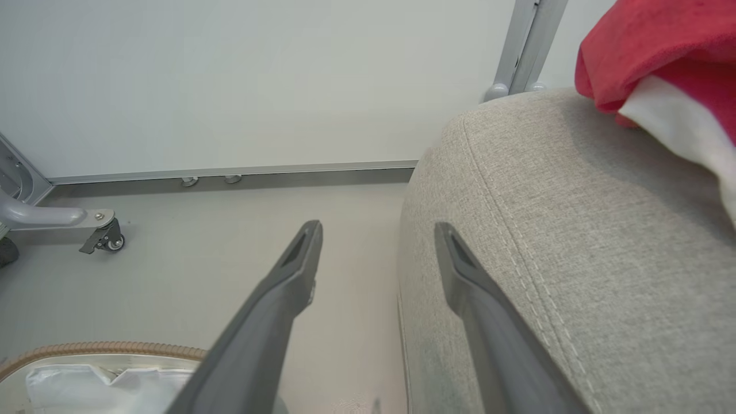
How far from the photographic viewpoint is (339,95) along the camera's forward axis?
497 mm

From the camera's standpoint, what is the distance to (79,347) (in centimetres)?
28.2

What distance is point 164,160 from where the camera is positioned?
0.576 m

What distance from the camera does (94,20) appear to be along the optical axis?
15.38 inches

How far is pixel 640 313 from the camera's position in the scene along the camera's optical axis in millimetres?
105

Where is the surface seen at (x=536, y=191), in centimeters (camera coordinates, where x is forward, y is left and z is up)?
(15.9, -9.6, 0.8)

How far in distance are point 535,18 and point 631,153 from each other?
39.4 cm

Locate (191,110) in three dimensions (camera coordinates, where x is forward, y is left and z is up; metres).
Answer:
(0.503, 0.318, 0.174)

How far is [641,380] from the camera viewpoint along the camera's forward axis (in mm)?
93

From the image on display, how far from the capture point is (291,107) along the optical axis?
508 mm

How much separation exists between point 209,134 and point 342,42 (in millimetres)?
311

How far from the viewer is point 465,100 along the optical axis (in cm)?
51.3

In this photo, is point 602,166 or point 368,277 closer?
point 602,166

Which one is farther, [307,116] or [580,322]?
[307,116]

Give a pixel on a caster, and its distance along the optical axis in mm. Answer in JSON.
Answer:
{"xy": [104, 238], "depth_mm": 515}

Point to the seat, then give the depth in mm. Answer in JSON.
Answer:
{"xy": [575, 229], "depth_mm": 136}

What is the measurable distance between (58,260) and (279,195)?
18.07 inches

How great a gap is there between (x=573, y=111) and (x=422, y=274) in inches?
6.26

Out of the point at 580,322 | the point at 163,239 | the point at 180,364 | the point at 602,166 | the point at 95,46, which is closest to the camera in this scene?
the point at 580,322
